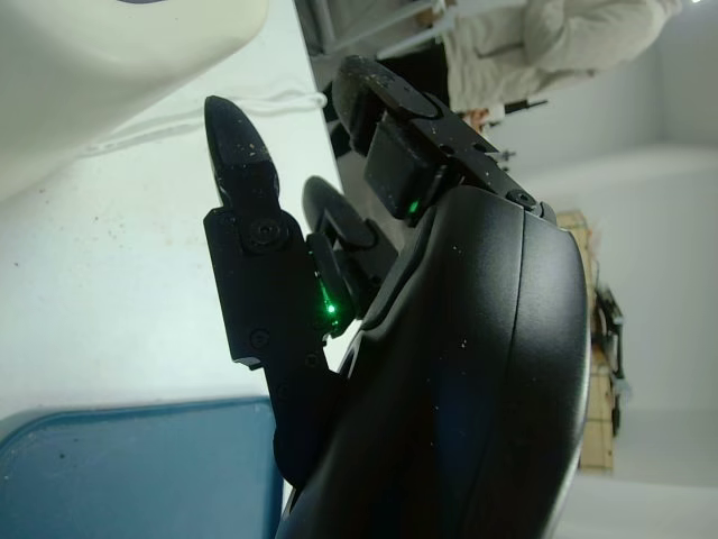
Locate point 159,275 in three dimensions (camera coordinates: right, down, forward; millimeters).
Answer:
(-144, 9, 260)

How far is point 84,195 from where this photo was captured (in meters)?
0.22

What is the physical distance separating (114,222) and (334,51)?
2407 mm

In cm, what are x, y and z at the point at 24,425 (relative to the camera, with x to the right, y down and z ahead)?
(-18.1, 9.1, 18.3)

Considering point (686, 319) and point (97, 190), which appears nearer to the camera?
point (97, 190)

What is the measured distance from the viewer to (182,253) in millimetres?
276

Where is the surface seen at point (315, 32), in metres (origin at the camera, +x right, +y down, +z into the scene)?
(-0.200, -1.495, 2.167)

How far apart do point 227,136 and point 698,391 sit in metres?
4.24

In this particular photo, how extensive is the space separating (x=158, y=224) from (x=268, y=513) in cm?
27.9

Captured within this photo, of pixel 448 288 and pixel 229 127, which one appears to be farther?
pixel 229 127

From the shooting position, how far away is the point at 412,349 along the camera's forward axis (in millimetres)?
61

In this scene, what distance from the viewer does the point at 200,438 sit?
271 millimetres

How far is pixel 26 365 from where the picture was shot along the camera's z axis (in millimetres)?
187

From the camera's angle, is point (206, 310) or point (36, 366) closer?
point (36, 366)

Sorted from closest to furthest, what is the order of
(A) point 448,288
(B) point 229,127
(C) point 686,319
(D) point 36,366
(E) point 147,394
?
(A) point 448,288 < (B) point 229,127 < (D) point 36,366 < (E) point 147,394 < (C) point 686,319

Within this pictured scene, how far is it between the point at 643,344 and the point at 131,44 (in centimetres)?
396.1

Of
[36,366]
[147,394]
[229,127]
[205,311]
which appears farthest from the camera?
[205,311]

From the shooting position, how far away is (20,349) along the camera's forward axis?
0.19 meters

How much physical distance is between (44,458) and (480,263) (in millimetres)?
260

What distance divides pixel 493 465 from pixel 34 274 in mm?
253

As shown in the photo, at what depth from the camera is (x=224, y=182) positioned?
0.09 metres

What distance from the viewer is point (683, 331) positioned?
9.178 feet

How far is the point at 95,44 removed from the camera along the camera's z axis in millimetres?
77
